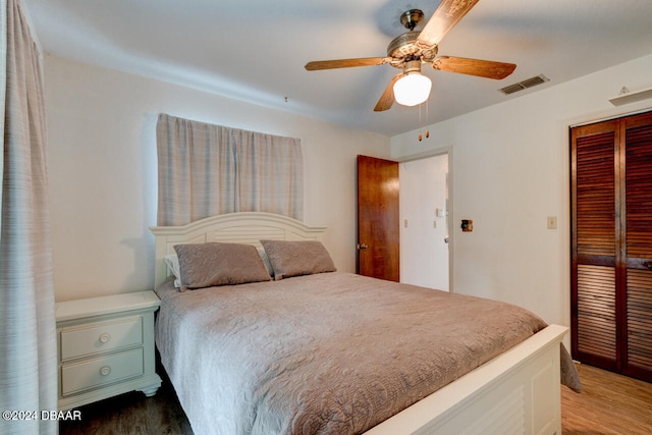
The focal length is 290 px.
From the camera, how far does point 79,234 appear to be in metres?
2.15

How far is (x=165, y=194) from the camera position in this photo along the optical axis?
241 cm

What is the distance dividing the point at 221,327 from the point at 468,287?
9.13 feet

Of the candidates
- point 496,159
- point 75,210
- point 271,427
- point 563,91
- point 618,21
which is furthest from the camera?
point 496,159

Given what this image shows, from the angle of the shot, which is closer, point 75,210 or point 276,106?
point 75,210

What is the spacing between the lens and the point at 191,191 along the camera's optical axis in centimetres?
255

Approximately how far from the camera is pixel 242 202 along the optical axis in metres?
2.85

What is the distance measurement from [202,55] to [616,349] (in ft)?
12.6

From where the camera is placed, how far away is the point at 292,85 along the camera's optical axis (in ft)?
8.36

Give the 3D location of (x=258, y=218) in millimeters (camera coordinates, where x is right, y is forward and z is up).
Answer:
(-660, 2867, -10)

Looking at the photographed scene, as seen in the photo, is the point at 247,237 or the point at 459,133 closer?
the point at 247,237

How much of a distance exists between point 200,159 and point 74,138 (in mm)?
853

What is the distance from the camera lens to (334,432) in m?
0.75

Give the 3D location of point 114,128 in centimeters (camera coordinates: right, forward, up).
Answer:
(-165, 229, 69)

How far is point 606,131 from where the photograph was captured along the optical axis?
2.35 metres

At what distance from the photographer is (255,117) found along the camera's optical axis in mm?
3010

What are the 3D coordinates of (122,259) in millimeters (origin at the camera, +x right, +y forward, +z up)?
(-1595, 2309, -328)

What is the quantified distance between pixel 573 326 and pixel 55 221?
414 centimetres

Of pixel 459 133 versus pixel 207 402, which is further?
pixel 459 133

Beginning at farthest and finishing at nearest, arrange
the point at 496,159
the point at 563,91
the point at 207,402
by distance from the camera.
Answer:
the point at 496,159 → the point at 563,91 → the point at 207,402

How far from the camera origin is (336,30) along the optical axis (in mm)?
1805

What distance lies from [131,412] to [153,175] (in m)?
1.70

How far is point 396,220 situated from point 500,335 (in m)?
2.78
